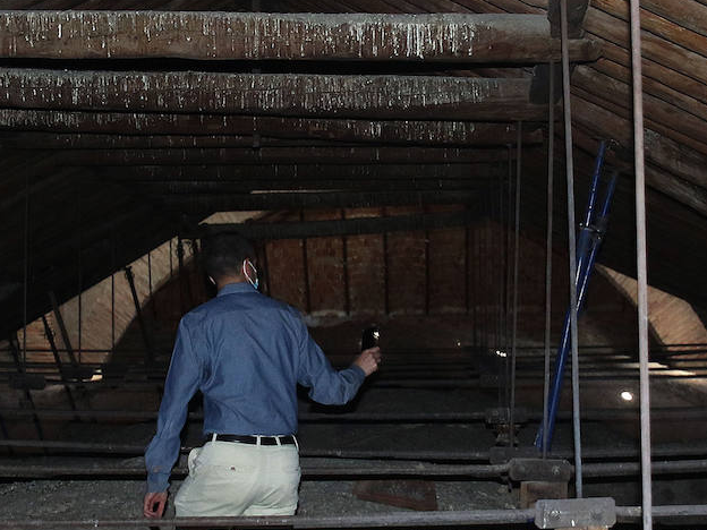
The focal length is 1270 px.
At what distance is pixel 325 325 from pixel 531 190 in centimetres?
651

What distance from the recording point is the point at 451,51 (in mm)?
5593

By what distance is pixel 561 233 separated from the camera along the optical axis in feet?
43.0

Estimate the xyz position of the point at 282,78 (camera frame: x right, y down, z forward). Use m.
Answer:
(-0.37, -0.99, 6.71)

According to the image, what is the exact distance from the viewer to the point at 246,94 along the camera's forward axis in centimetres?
673

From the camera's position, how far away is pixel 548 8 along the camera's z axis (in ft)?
17.7

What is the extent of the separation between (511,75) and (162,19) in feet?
7.69

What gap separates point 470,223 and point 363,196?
259 cm

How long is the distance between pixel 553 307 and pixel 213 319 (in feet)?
38.7

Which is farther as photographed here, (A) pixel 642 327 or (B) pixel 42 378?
(B) pixel 42 378

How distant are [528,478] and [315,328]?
10850mm

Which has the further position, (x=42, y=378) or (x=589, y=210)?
(x=42, y=378)

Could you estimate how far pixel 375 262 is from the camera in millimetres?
16633

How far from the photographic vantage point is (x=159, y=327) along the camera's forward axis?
16860 mm

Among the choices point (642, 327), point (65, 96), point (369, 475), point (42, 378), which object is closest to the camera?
point (642, 327)

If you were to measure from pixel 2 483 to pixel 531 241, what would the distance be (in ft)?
24.1

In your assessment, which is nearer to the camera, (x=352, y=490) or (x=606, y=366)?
(x=352, y=490)

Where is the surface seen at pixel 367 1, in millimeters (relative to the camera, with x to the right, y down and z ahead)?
(81, -1513, 7284)

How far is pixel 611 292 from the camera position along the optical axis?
15.9 m

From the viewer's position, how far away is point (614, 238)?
11.2 meters

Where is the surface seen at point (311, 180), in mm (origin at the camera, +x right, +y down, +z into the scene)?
(-364, -721, 10851)

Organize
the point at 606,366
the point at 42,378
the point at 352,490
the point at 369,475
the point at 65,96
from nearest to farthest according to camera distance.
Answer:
the point at 369,475
the point at 65,96
the point at 352,490
the point at 42,378
the point at 606,366

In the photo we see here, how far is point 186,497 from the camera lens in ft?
14.6
